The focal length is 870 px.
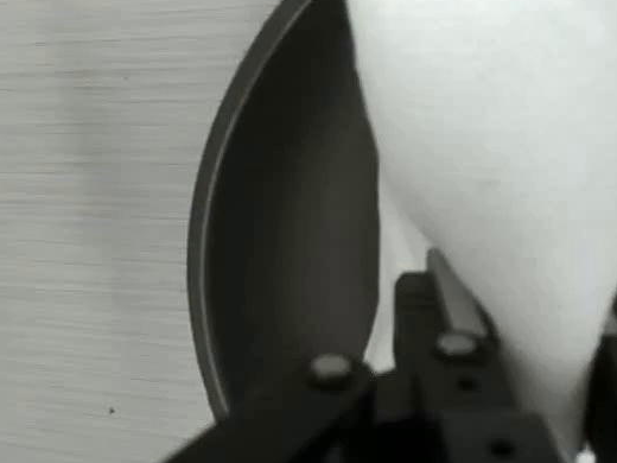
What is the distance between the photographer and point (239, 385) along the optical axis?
30.8 centimetres

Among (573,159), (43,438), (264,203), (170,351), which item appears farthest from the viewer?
(43,438)

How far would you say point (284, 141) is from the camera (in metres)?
0.292

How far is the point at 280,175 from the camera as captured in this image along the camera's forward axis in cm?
30.0

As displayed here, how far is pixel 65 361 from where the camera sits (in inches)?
16.42

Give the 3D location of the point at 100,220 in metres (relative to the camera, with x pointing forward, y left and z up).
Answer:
(0.375, 0.089, 0.005)

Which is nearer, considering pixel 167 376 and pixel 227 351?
pixel 227 351

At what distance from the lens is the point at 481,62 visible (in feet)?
0.407

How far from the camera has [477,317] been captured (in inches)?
5.58

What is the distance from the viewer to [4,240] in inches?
15.67

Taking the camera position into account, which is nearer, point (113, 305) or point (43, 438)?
point (113, 305)

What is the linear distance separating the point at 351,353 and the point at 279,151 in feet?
0.289

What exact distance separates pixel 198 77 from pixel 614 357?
0.764 ft

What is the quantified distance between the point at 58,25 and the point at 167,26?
4.8 cm

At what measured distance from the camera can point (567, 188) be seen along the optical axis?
0.423 ft

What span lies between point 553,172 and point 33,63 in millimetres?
275

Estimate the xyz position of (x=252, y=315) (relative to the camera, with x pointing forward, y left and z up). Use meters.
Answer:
(0.314, 0.020, -0.030)

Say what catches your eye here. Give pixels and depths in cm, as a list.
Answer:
- cloth (517, 7): 12.1 cm
